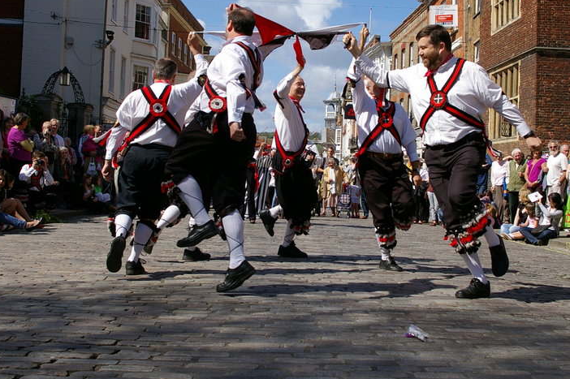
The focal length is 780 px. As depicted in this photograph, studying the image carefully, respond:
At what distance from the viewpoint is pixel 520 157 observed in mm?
17396

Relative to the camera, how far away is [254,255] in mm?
9257

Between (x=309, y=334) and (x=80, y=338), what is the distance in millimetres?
1334

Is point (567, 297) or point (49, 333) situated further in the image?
point (567, 297)

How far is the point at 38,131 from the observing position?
26.6 m

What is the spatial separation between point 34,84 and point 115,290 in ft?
105

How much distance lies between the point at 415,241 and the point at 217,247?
15.0 ft

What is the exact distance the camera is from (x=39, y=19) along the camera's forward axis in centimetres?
3589

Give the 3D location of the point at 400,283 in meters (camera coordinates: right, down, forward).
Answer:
(1.04, 0.84, 6.99)

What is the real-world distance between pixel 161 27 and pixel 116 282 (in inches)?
1678

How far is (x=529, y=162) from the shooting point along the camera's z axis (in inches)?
660

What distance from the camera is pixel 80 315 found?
513 centimetres

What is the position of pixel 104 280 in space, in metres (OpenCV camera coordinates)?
(-1.56, 0.78, 6.75)

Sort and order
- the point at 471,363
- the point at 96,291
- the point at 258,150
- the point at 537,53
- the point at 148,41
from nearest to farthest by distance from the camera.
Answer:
1. the point at 471,363
2. the point at 96,291
3. the point at 258,150
4. the point at 537,53
5. the point at 148,41

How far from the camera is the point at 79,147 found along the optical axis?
19.3 meters

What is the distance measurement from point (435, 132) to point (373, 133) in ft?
5.51

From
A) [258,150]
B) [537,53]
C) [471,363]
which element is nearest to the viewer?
[471,363]

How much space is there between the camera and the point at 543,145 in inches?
901

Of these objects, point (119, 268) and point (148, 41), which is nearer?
point (119, 268)

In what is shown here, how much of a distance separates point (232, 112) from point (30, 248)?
4.77 meters

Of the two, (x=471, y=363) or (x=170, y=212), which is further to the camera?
(x=170, y=212)

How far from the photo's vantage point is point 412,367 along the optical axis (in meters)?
4.00

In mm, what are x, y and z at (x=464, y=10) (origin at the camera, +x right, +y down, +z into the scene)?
(7931, -7912, 34201)
